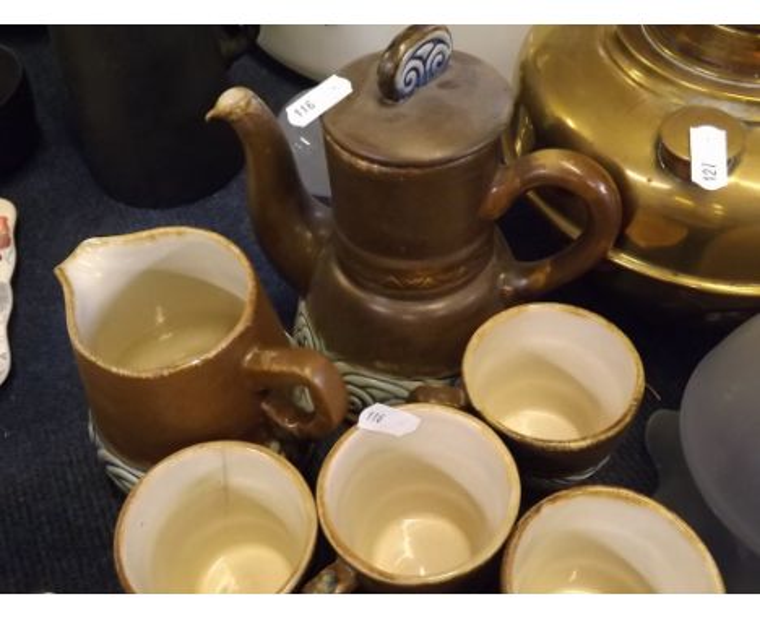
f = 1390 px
Estimate depth: the brown and cream cup located at <606, 547>.
A. 7.6in B. 13.0in C. 22.0in D. 4.5in
Answer: C
What is the distance between the camera and the coffee pot spout?
A. 23.1in B. 49.3in
Answer: A
